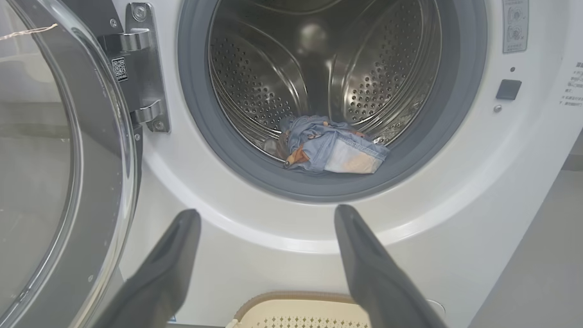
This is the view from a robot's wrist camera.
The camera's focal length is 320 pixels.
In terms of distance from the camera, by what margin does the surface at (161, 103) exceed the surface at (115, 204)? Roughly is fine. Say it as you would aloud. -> twelve centimetres
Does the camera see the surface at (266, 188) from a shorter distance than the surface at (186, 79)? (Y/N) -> N
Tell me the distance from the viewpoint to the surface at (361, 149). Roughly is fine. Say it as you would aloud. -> forty-one centimetres
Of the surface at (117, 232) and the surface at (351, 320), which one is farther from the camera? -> the surface at (351, 320)
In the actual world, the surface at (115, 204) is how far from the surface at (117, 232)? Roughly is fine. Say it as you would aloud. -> two centimetres
